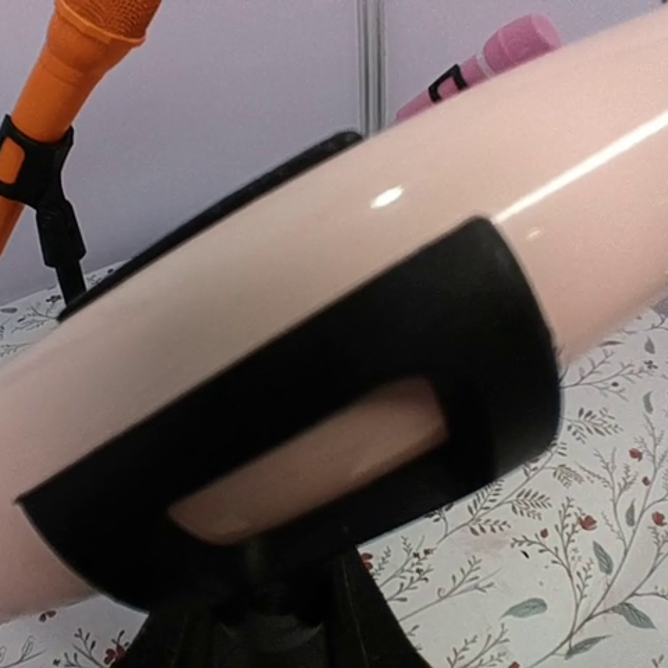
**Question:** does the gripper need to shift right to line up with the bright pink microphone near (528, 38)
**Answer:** yep

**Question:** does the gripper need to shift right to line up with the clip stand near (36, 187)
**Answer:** nope

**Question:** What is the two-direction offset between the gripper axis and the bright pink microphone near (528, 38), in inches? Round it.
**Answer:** It's 8 in right and 7 in up in the gripper's frame.

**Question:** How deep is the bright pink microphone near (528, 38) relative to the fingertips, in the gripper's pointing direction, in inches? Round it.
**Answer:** 11 in ahead.

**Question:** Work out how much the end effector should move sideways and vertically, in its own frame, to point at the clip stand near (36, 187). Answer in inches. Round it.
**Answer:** The alignment correction needed for the clip stand near (36, 187) in the gripper frame is 5 in left and 2 in up.

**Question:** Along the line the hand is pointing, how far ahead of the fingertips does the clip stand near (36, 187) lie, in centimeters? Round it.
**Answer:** 18 cm from the fingertips.

